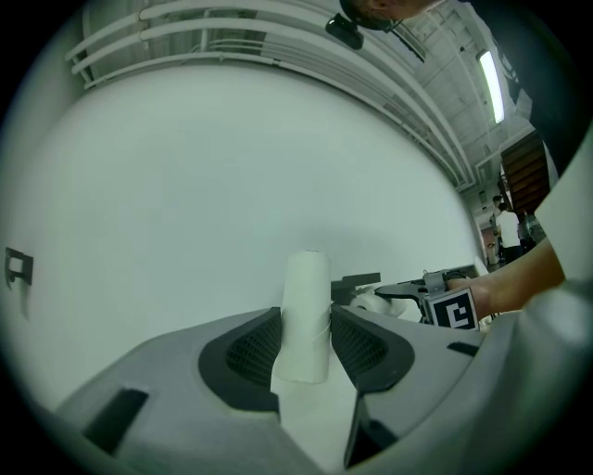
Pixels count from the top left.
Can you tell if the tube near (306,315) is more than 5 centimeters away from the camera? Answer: Yes.
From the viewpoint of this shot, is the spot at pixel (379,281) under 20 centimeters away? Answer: No.
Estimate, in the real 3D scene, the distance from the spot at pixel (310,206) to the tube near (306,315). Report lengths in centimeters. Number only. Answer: 29.2
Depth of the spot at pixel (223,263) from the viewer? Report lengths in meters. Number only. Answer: 0.251
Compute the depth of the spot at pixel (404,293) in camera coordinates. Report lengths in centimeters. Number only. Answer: 19.6
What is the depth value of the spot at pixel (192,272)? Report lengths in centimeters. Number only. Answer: 22.6
